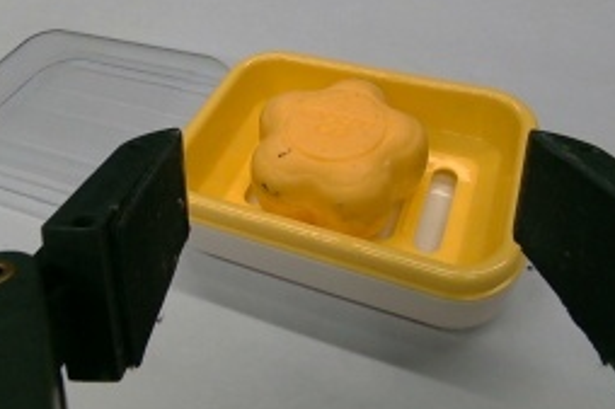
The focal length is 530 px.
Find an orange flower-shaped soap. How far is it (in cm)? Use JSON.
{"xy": [340, 151], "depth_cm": 17.8}
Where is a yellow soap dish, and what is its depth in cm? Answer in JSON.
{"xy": [490, 114], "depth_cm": 20.8}
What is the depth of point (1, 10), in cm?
35.4
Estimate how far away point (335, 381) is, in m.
0.170
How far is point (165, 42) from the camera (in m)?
0.311
